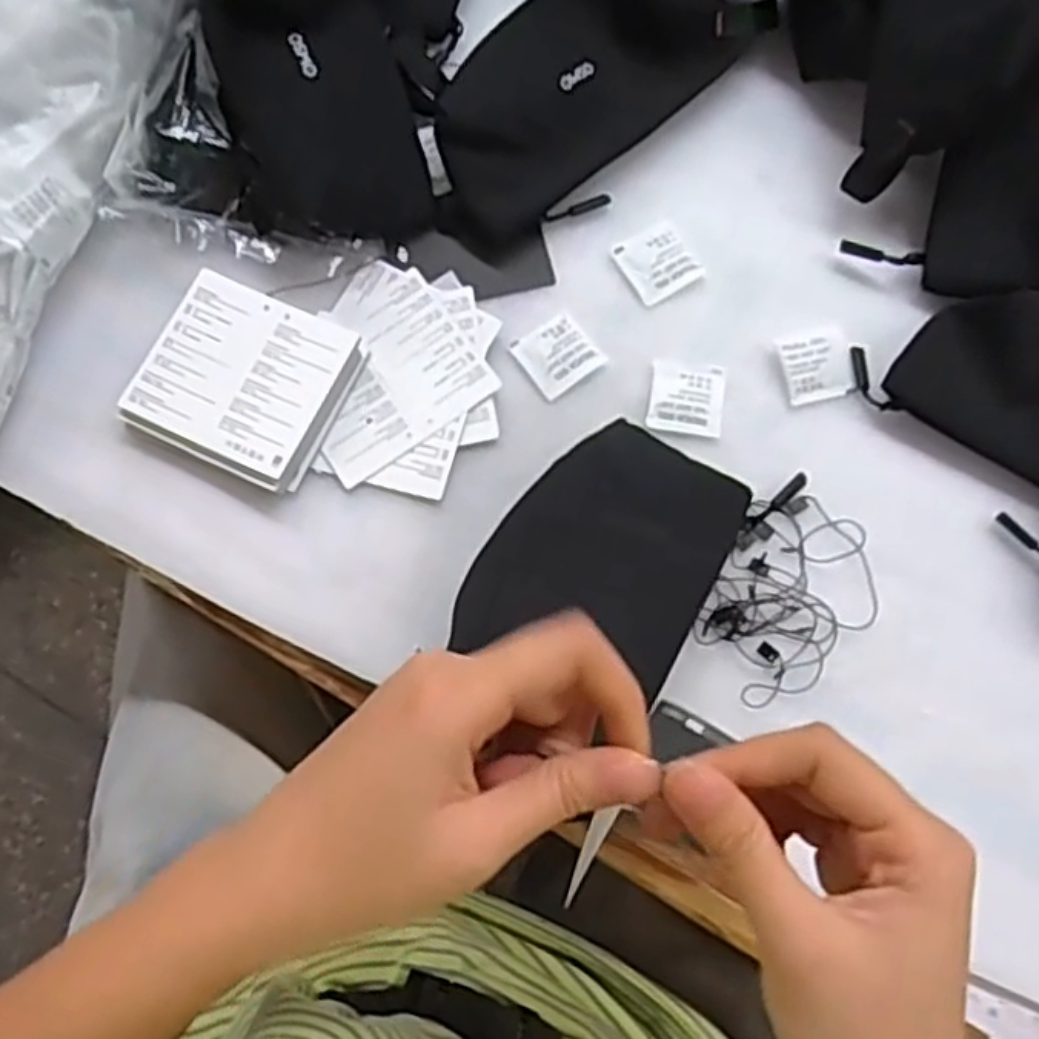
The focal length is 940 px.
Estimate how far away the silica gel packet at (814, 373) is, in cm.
50.1
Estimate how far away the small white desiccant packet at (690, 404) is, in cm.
49.9
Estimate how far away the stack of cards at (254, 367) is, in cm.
49.9
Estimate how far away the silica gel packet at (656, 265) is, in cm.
52.1
